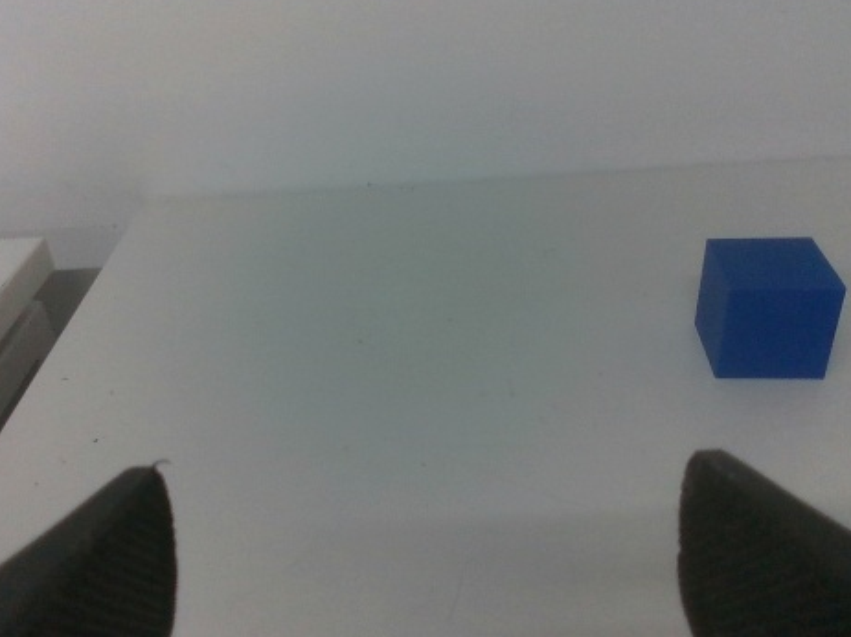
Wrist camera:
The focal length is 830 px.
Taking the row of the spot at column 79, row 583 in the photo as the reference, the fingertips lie above it.
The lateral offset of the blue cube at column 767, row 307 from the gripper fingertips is 16.6 cm right.
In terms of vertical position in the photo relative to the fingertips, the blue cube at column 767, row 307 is further up.
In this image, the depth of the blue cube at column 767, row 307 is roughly 38.6 cm.
